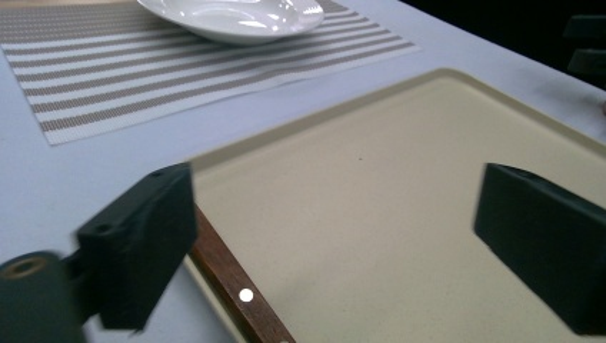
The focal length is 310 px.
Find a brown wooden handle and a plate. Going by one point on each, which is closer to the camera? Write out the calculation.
Brown wooden handle: at (253, 315), depth ≈ 13.1 cm
Plate: at (235, 22), depth ≈ 37.6 cm
Depths: 13.1 < 37.6
Closer: brown wooden handle
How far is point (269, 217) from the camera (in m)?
0.183
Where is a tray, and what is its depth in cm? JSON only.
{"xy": [338, 197], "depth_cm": 20.5}
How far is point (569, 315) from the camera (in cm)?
6.6
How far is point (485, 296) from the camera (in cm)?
17.3
